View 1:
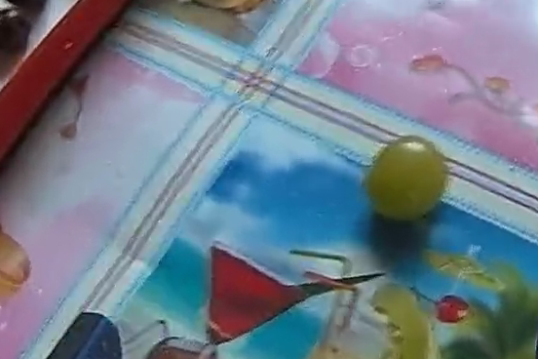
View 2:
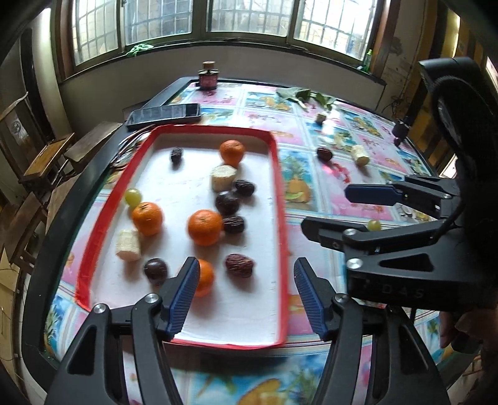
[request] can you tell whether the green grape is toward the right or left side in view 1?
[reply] right
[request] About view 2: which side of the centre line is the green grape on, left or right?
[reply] left
